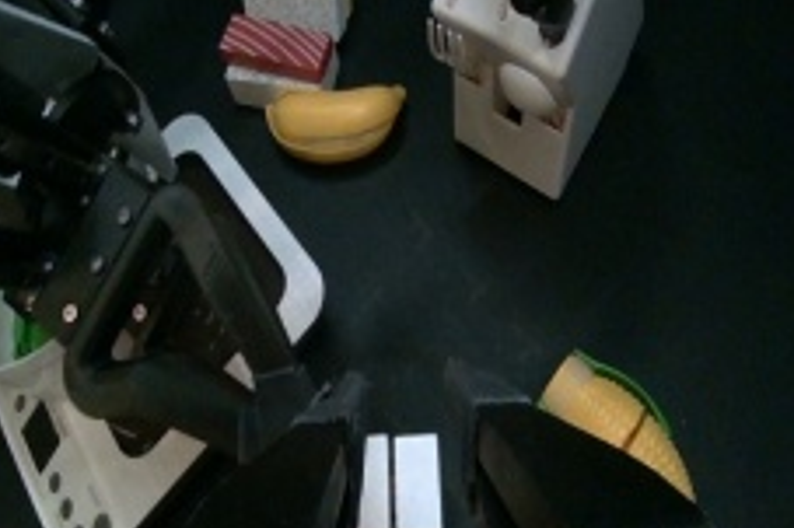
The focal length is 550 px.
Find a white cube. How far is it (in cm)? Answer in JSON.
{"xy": [417, 494], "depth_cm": 24.3}
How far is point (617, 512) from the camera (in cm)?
7.8
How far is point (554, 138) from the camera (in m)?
0.282
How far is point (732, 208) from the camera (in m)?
0.301
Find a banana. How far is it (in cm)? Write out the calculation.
Pixel: (348, 120)
Edge pixels: (271, 131), (397, 120)
Span in the image = sqrt((397 - 271)^2 + (131 - 120)^2) = 126 px
Physical span ≈ 7.9 cm
Distance from the camera = focal length * physical span / span in the image = 550 * 7.9 / 126 = 34.5 cm
